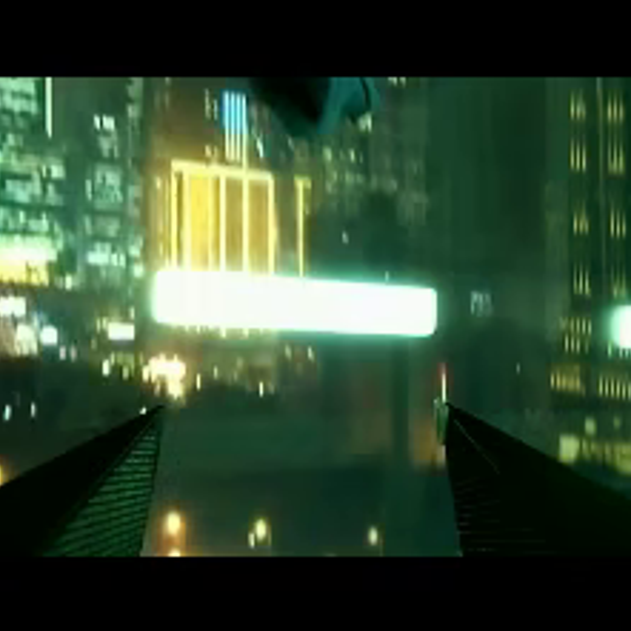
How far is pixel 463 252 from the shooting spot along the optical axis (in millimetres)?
393

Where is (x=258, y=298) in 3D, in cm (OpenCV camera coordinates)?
(-2.9, -0.9, 34.5)

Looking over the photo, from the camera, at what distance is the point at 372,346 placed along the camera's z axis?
1.203 ft

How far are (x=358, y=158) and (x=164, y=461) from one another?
0.616 feet

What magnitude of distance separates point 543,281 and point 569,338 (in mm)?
38

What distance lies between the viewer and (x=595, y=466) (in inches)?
16.37

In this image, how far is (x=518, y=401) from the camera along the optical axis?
399mm

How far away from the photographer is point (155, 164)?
1.087 ft

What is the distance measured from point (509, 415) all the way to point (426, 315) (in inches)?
3.05

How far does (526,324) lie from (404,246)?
0.296 feet

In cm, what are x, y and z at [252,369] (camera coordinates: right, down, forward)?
(-3.1, 2.7, 34.1)

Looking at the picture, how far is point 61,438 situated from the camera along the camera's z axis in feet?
1.000

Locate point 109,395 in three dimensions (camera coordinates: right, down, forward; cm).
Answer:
(-9.5, 3.7, 31.4)

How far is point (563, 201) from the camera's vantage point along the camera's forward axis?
423mm

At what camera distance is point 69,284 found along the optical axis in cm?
31.2

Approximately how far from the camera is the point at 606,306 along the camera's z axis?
42.9 centimetres

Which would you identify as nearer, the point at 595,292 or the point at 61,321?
the point at 61,321

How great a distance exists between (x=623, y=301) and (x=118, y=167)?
0.312 meters

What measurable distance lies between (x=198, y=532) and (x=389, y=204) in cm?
19.8
